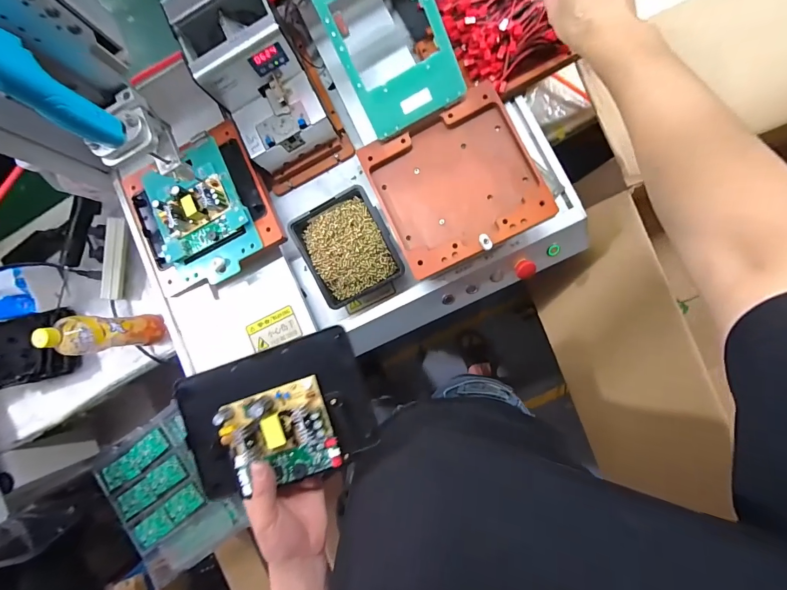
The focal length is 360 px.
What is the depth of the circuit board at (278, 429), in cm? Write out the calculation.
Edges: (220, 443), (326, 408)
Real size ≈ 10.7 cm
Apparent size = √((326 − 220)² + (443 − 408)²) = 112 px
Distance from the camera = focal length × real size ÷ apparent size = 360 × 10.7 ÷ 112 = 34.4 cm
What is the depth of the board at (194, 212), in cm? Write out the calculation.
Edges: (160, 221), (222, 185)
Real size ≈ 10.1 cm
Apparent size = √((222 − 160)² + (221 − 185)²) = 72 px
Distance from the camera = focal length × real size ÷ apparent size = 360 × 10.1 ÷ 72 = 50.5 cm
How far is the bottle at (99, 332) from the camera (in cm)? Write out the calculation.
Edges: (30, 336), (168, 334)
Real size ≈ 24.8 cm
Apparent size = √((168 − 30)² + (336 − 334)²) = 138 px
Distance from the camera = focal length × real size ÷ apparent size = 360 × 24.8 ÷ 138 = 64.7 cm
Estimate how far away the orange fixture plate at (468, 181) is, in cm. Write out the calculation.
Edges: (385, 216), (525, 146)
Real size ≈ 21.0 cm
Apparent size = √((525 − 385)² + (216 − 146)²) = 157 px
Distance from the camera = focal length × real size ÷ apparent size = 360 × 21.0 ÷ 157 = 48.2 cm
